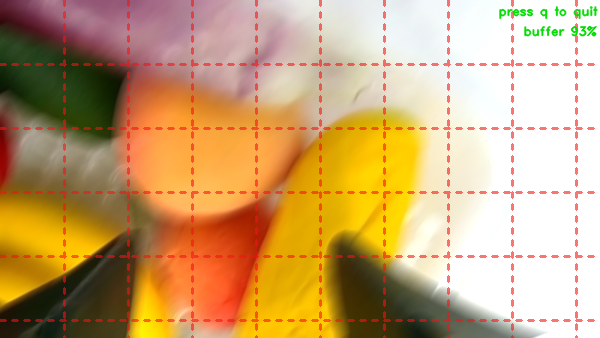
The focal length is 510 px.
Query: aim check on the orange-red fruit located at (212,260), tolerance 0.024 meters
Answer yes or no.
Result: No.
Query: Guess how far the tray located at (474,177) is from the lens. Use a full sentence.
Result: The estimated depth of the tray located at (474,177) from the camera is 0.181 meters.
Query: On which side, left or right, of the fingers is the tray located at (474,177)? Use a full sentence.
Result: To grasp the tray located at (474,177), the jaws have to slide right.
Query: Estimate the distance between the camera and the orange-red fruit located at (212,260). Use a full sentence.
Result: Along the camera's viewing axis, the orange-red fruit located at (212,260) is 0.212 meters out.
